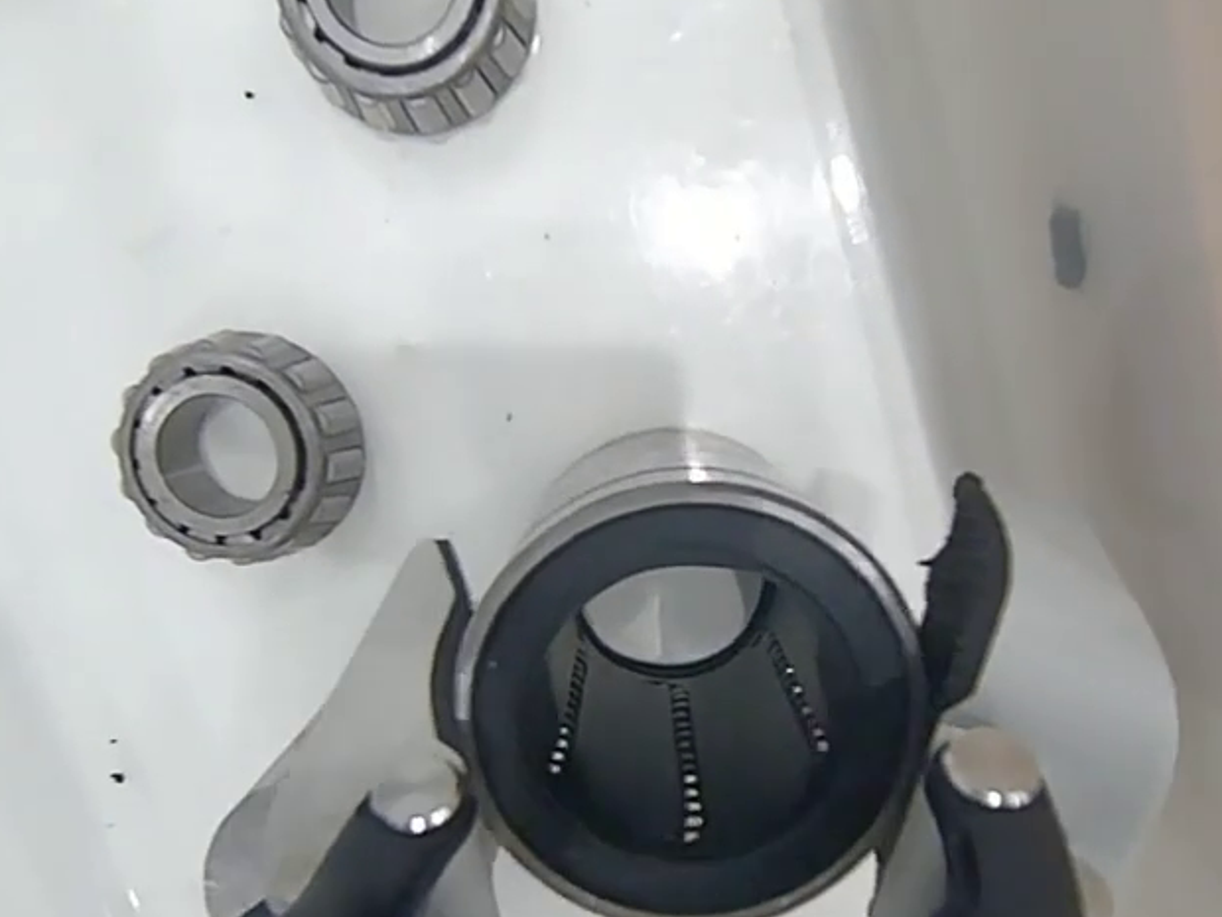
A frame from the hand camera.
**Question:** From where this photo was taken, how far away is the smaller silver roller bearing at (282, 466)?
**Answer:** 5.8 inches.

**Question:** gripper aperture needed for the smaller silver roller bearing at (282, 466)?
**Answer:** 1.5 inches.

